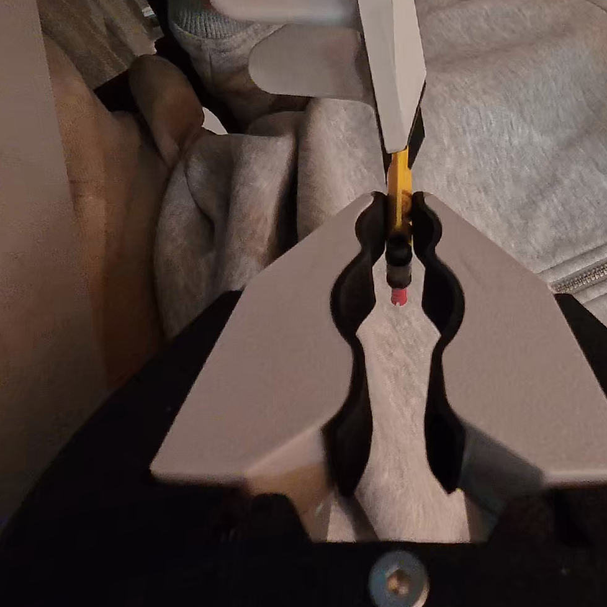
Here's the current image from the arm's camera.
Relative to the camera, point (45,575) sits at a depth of 6.5 centimetres.
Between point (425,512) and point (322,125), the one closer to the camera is point (425,512).
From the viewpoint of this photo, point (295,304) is 9.5 centimetres away.
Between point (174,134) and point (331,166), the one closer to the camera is point (331,166).
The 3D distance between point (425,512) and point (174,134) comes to 23.2 centimetres.
